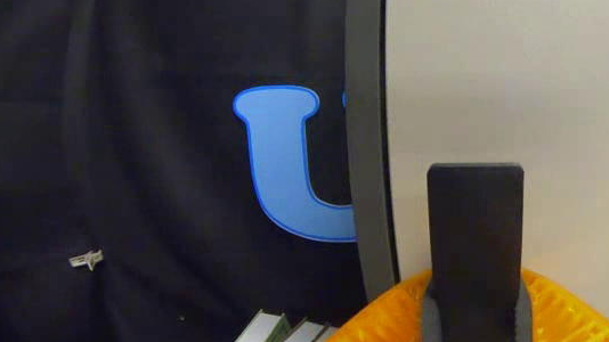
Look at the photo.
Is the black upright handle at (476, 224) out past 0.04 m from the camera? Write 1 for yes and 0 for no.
1
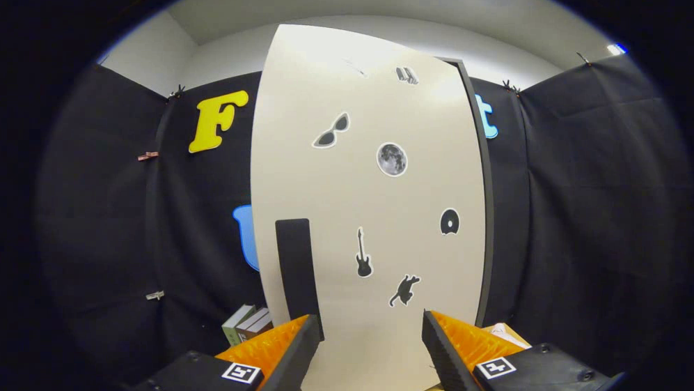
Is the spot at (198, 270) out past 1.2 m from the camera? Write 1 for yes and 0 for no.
0
